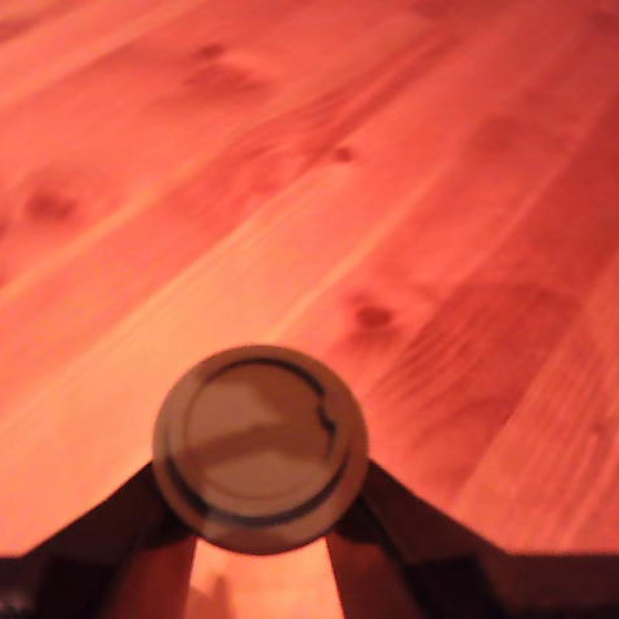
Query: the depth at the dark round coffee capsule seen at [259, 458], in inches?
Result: 3.7
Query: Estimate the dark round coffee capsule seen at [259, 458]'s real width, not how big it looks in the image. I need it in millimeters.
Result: 34
